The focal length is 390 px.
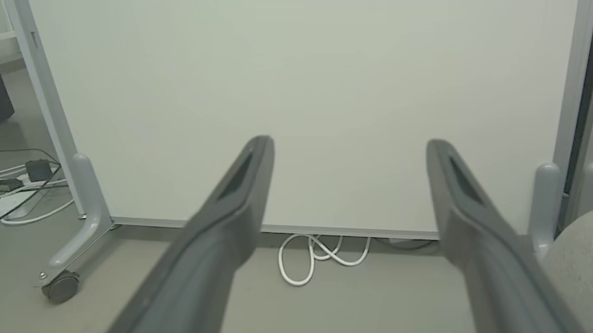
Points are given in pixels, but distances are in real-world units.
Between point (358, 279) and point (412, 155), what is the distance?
0.285m

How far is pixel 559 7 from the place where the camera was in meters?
0.518

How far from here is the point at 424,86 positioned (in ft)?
2.088

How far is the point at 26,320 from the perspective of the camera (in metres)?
0.844

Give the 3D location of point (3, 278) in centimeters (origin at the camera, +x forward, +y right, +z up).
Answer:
(97.0, -65.2, -24.9)

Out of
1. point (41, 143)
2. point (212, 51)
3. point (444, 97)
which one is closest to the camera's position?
point (444, 97)

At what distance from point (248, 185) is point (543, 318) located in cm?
6.3

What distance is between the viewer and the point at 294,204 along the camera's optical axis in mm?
832

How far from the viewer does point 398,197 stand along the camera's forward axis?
2.486 ft

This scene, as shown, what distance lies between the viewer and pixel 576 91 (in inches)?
22.41

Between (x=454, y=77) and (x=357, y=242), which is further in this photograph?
(x=357, y=242)

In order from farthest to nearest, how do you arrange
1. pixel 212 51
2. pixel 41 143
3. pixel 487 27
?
pixel 41 143
pixel 212 51
pixel 487 27

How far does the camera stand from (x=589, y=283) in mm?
330

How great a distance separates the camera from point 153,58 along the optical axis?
751 mm

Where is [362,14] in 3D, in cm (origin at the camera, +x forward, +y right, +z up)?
(60.7, 10.5, 24.8)

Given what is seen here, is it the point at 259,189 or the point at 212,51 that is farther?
the point at 212,51

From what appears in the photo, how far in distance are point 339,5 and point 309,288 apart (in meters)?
0.543

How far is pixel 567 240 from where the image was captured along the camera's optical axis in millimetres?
398

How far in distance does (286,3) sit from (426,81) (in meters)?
0.268

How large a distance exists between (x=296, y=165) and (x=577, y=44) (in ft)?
1.758

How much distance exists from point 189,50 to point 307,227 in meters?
0.426

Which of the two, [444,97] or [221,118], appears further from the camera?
[221,118]

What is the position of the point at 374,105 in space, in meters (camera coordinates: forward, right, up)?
(0.678, 0.137, 0.110)
